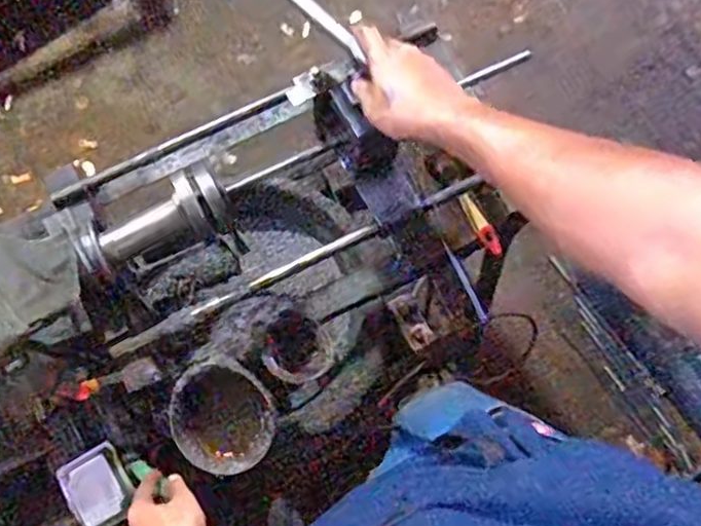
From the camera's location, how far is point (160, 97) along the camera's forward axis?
5.110 feet

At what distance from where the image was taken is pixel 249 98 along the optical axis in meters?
1.617

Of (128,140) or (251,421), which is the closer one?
(251,421)

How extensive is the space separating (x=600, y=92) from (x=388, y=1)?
573 mm

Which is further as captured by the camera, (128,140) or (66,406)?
(128,140)

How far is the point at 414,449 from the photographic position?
615mm

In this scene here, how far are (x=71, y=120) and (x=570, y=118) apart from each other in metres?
1.218

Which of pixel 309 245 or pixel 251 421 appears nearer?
pixel 251 421

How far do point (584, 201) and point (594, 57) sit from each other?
1.410 m

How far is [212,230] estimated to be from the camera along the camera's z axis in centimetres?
72.4

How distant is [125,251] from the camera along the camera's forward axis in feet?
2.359

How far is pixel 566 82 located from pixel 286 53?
2.275 feet

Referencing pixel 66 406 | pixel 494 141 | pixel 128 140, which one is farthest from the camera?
pixel 128 140

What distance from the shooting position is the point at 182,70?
5.196ft

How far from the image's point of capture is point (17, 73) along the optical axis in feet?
5.143

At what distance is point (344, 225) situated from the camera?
1.316m

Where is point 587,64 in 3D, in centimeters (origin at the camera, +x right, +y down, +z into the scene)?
(57.0, -48.4, 170.5)

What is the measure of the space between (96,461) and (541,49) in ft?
4.774

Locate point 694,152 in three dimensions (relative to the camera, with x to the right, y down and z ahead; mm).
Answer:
(782, -254, 1634)

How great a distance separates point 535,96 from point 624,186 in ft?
4.634

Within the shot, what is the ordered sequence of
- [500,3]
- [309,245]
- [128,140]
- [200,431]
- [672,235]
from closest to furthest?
[672,235]
[200,431]
[309,245]
[128,140]
[500,3]

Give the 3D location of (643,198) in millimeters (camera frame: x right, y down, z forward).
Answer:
(167, -37, 406)

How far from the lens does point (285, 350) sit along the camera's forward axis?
774mm
